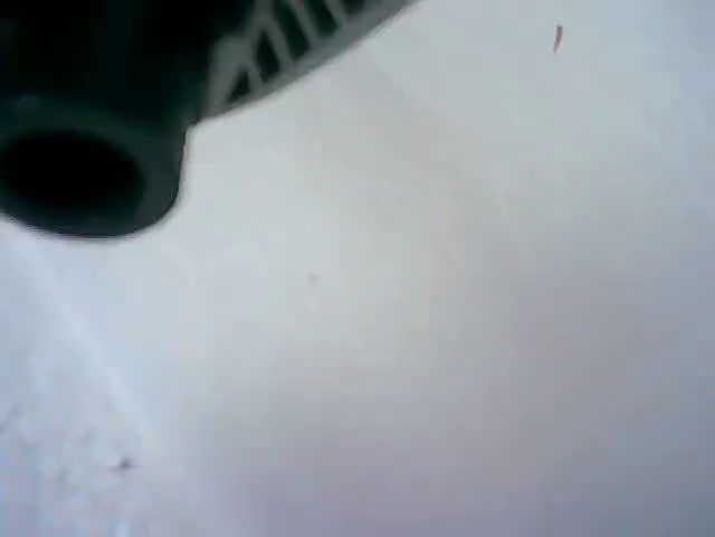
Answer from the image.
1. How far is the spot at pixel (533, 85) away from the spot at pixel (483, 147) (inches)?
1.1
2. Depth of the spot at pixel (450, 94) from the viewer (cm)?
18.6
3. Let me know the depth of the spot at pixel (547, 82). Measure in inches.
7.2
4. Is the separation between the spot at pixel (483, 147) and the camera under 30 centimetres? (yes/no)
yes
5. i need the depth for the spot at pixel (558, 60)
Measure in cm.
17.9
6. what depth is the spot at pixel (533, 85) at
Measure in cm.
18.2
